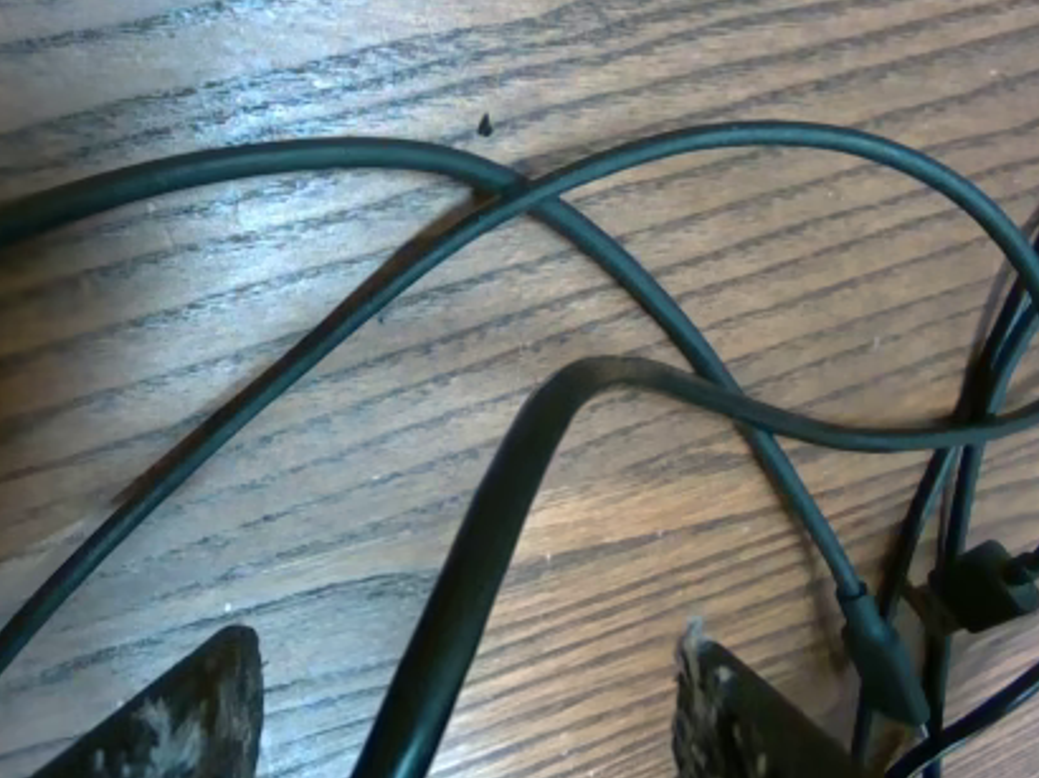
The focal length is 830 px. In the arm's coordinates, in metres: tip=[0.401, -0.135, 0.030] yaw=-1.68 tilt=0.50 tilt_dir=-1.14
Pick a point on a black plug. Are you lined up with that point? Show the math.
Black plug: at (893, 690)
Going straight down, the gripper lands at: (370, 551)
Offset right in the image ≈ 0.111 m
Offset up in the image ≈ -0.046 m
Image right, in the arm's axes = (cos(yaw), sin(yaw)) = (cos(-1.68), sin(-1.68)) = (-0.109, -0.994)
Image up, in the arm's axes = (-sin(yaw), cos(yaw)) = (0.994, -0.109)
Move = offset right * image right + offset up * image up = 0.111 * (-0.109, -0.994) + (-0.046) * (0.994, -0.109) = (-0.058, -0.105) m
Target = tip + move = (0.401, -0.135) + (-0.058, -0.105) = (0.343, -0.240) m
Distance to move = sqrt((-0.058)^2 + (-0.105)^2) = 0.120 m
Lined up (within 0.02 m)? 0.120 >= 0.02, so no
